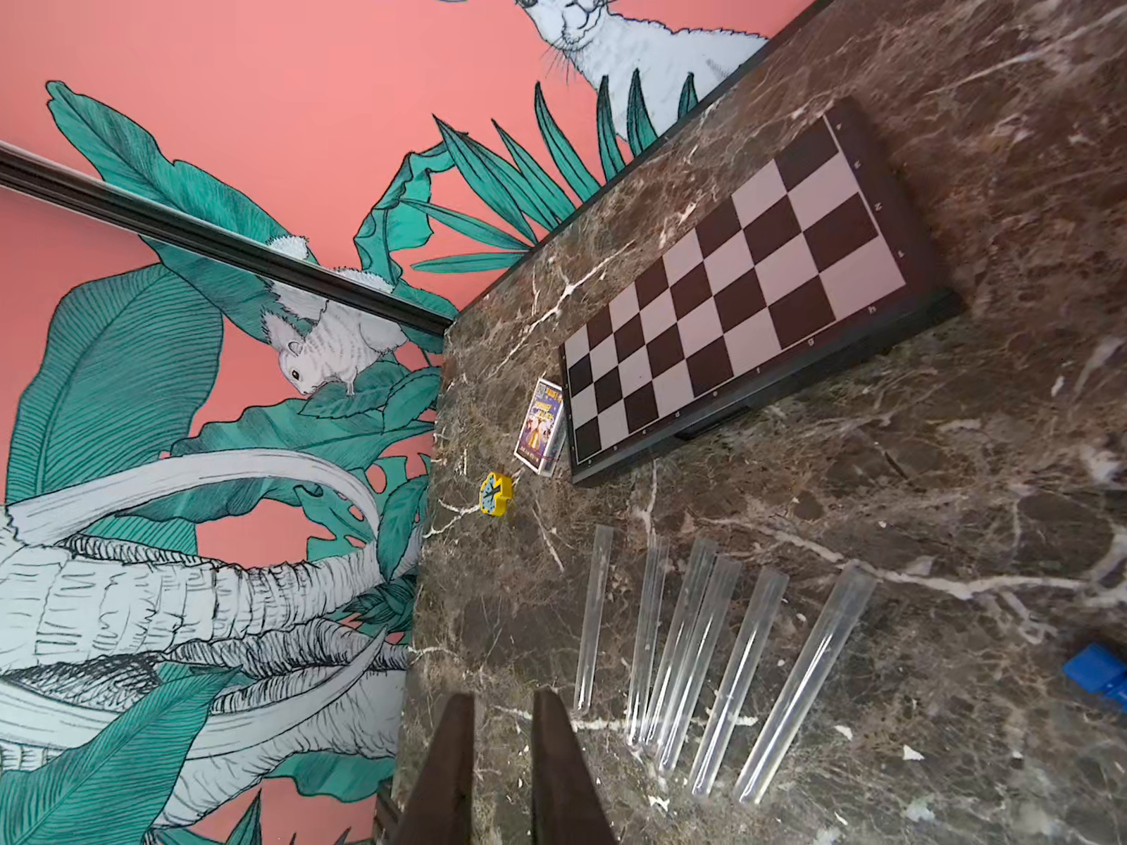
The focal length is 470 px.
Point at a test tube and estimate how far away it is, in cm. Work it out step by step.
Location: (843, 608)
Edge pixels: (743, 801), (862, 571)
Size in pixels = √((862 − 743)² + (801 − 571)²) = 259 px
Real size ≈ 15.1 cm
Distance = focal length × real size / size in pixels = 470 × 15.1 / 259 = 27.4 cm
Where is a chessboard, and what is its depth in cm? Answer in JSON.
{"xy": [801, 277], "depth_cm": 28.9}
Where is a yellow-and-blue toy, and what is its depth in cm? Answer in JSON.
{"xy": [496, 491], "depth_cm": 57.9}
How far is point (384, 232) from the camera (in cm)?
68.6
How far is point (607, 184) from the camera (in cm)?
54.2
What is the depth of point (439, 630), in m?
0.67
